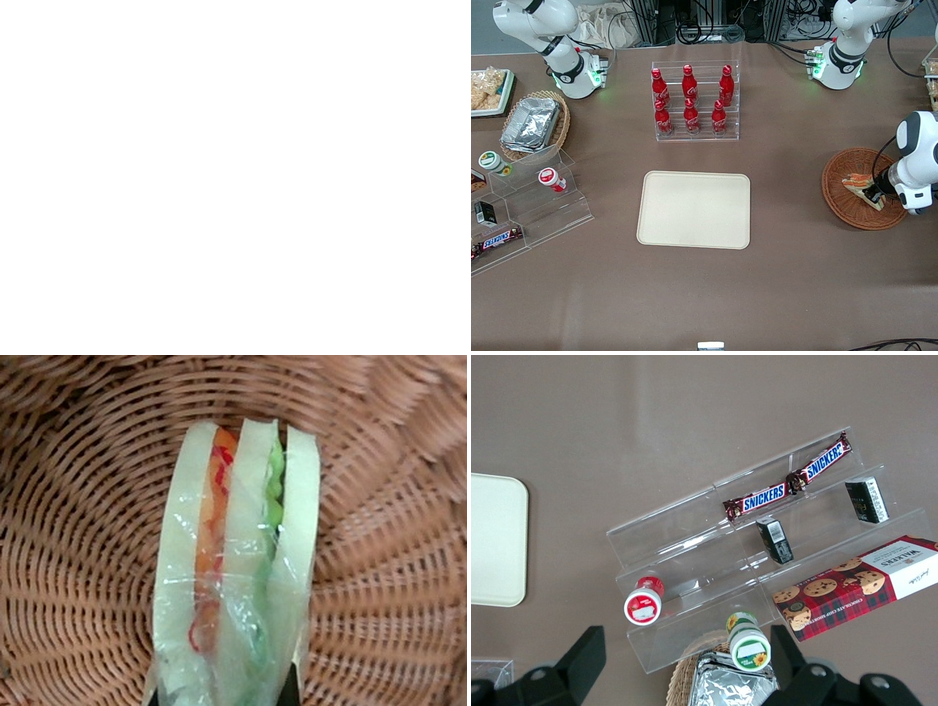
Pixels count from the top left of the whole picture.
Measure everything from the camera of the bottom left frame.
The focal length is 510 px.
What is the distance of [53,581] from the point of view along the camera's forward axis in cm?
23.2

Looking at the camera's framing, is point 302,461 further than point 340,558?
No

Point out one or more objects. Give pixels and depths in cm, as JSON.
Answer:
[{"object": "sandwich", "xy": [239, 571], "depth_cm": 15.6}]

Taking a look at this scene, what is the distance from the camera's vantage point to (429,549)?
20.0cm

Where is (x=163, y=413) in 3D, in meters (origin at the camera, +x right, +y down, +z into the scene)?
(-0.028, -0.048, 0.210)

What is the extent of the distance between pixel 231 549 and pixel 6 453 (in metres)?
0.114

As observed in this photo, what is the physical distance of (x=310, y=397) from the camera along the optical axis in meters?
0.192

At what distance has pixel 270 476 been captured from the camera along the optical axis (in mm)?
172

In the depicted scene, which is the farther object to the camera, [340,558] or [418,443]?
[340,558]

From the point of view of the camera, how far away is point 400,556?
0.674ft

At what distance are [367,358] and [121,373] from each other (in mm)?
98

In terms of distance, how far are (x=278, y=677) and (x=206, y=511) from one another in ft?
0.185

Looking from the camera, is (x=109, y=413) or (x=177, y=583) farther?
(x=109, y=413)

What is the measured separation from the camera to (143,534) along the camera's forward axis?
9.15 inches

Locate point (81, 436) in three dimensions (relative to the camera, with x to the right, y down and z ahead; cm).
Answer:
(-6.3, -3.9, 21.9)

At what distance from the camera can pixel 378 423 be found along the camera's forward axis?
0.610 ft

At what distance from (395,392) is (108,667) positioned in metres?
0.175

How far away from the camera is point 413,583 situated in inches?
8.20
